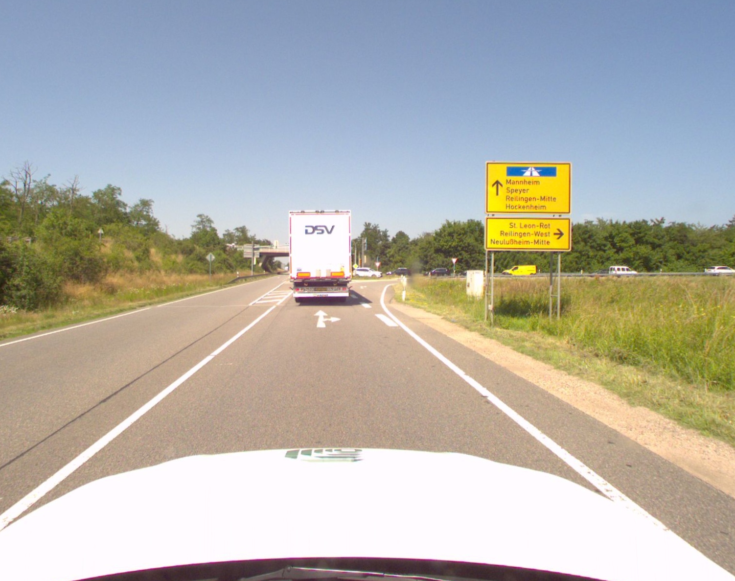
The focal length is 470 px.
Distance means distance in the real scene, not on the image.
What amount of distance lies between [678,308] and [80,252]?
2801cm

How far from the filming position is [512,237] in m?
13.3

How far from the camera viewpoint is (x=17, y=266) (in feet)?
59.6

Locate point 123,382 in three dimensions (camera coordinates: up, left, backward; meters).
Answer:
(-1.27, 3.43, -6.36)

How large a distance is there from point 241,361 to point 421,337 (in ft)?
14.3

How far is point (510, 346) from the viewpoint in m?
10.1

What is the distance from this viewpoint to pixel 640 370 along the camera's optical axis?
8.05 meters

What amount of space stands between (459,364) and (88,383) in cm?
547

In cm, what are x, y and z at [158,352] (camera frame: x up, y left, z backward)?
(-114, 395, -858)

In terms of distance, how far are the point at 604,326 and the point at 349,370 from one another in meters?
6.09

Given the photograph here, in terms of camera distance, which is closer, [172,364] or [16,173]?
[172,364]

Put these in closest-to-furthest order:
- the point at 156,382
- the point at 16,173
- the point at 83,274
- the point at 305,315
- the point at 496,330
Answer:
the point at 156,382 < the point at 496,330 < the point at 305,315 < the point at 83,274 < the point at 16,173

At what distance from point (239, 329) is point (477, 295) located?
1085 centimetres

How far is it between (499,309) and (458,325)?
2.22 meters

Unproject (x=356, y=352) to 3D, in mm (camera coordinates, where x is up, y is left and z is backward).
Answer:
(-1101, 236, -8708)

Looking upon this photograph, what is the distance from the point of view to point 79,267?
25878 millimetres

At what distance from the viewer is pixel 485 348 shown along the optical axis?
10122 millimetres

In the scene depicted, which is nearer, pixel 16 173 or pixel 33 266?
pixel 33 266

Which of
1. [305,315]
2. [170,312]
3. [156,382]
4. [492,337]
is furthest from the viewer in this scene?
[170,312]

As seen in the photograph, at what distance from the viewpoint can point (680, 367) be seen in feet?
25.4

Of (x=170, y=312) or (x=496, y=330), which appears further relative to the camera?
(x=170, y=312)

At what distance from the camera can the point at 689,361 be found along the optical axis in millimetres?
7730

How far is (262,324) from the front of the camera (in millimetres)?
13087
